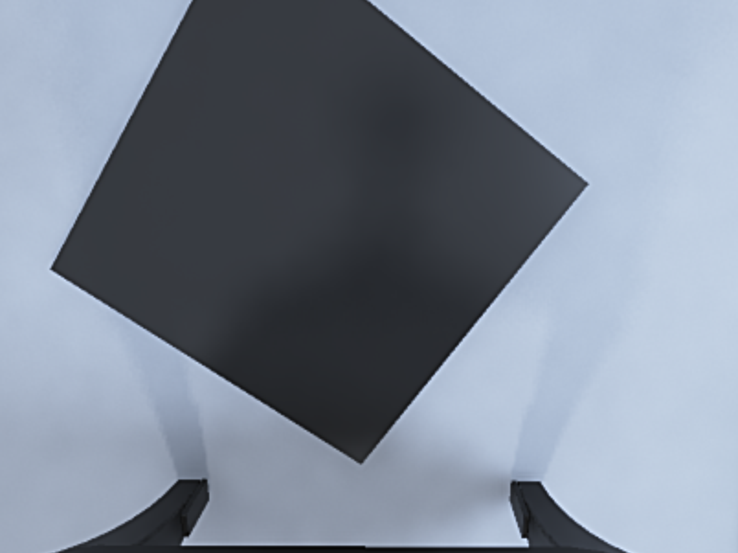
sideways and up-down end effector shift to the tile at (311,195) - left: 1 centimetre, up: 8 centimetres
